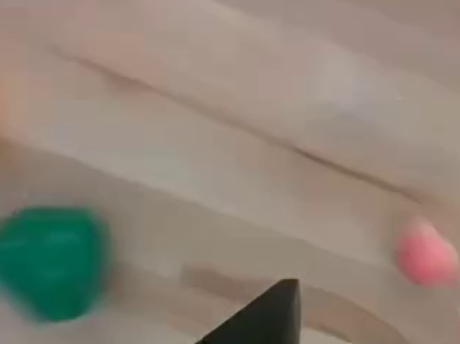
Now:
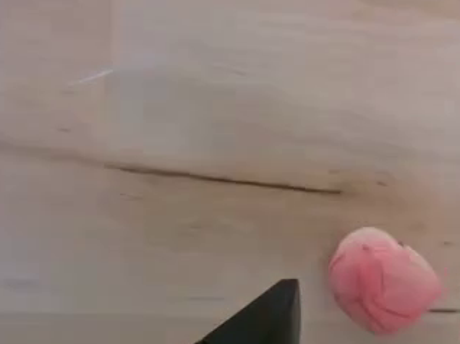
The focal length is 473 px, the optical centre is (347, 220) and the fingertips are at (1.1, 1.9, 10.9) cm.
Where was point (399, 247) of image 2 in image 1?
[438, 234]
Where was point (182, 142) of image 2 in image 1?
[336, 144]
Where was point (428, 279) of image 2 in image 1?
[452, 258]
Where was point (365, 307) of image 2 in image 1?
[408, 263]
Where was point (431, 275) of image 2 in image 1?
[455, 256]
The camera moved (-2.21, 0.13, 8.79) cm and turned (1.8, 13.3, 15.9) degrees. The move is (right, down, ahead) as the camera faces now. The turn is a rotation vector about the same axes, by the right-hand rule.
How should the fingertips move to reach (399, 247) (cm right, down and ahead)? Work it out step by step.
Match in image 1: (438, 234)
Lens distortion: small
Without the rotation = (438, 234) rotated by (-1.8, -13.3, -15.9) degrees = (331, 238)
Parallax in x = 331 - 399 = -68 px
Pixels from centre = 331 - 347 = -16 px
Depth = (focal length × move right - pixels from centre × move ahead) / parallax = (473 × (-2.21) - (-16) × 8.79) / (-68) = (-1045.33 - (-140.64)) / (-68) = -904.69 / (-68) = 13.3 cm
Right of the camera = (x - centre x) × depth / focal length = (399 - 347) × 13.3 / 473 = 1.5 cm
Down from the camera = (y - centre y) × depth / focal length = (247 - 220) × 13.3 / 473 = 0.8 cm
From the fingertips = (right, down, depth) - fingertips = (1.5, 0.8, 13.3) - (1.1, 1.9, 10.9) = (0.4, -1.1, 2.4) cm
Would the fingertips close on that exact spot? no
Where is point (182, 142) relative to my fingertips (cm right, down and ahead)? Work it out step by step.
Match in image 1: (336, 144)
Lens distortion: small
Without the rotation = (336, 144) rotated by (-1.8, -13.3, -15.9) degrees = (206, 178)
Parallax in y = 178 - 142 = 36 px
Pixels from centre = 178 - 220 = -42 px
Depth = (focal length × move down - pixels from centre × move ahead) / parallax = (473 × 0.13 - (-42) × 8.79) / 36 = (61.49 - (-369.18)) / 36 = 430.67 / 36 = 12.0 cm
Right of the camera = (x - centre x) × depth / focal length = (182 - 347) × 12.0 / 473 = -4.2 cm
Down from the camera = (y - centre y) × depth / focal length = (142 - 220) × 12.0 / 473 = -2.0 cm
From the fingertips = (right, down, depth) - fingertips = (-4.2, -2.0, 12.0) - (1.1, 1.9, 10.9) = (-5.3, -3.9, 1.1) cm
Would the fingertips close on that exact spot? no
